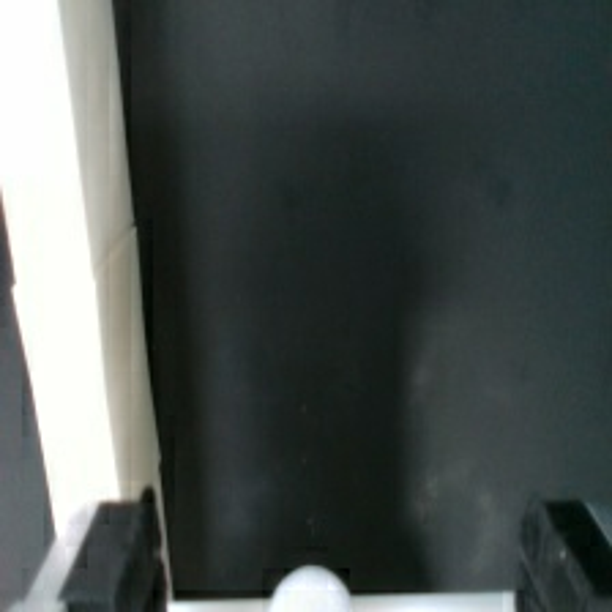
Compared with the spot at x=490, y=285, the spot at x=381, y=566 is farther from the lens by 25 millimetres.
